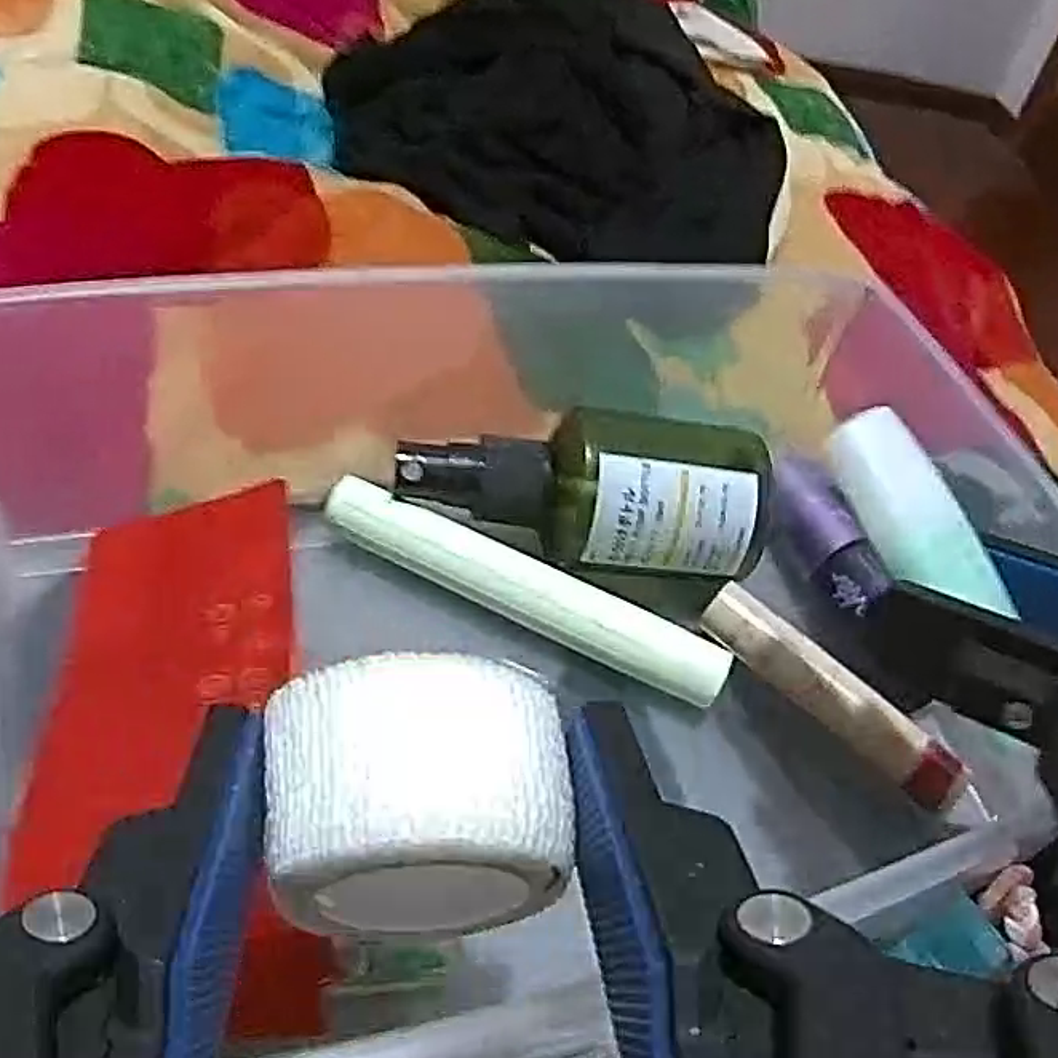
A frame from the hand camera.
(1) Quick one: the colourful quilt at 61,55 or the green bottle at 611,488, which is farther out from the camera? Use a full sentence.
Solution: Comparing how far the green bottle at 611,488 and the colourful quilt at 61,55 are from the camera, the farther is the colourful quilt.
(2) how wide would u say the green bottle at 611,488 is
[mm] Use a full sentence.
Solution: For the green bottle at 611,488, the width is 39 mm.
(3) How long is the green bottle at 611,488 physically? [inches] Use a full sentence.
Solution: Measured end to end, the green bottle at 611,488 is approximately 3.7 in.
